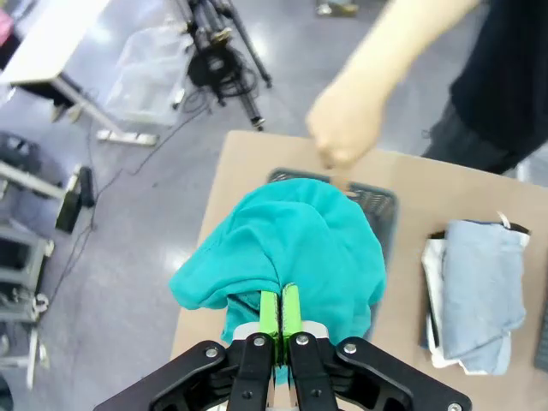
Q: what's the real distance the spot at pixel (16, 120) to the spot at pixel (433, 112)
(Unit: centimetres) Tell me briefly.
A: The Euclidean distance from the spot at pixel (16, 120) to the spot at pixel (433, 112) measures 350cm.
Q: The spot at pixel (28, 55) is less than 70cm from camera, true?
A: No.
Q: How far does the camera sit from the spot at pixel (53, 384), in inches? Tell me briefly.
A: The spot at pixel (53, 384) lies at roughly 58in from the camera.
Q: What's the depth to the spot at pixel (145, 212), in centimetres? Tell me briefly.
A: The camera sees the spot at pixel (145, 212) at a depth of 166cm.
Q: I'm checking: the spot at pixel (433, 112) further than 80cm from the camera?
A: Yes.
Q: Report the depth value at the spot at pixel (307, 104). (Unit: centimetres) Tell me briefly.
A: The distance from the camera to the spot at pixel (307, 104) is 166cm.
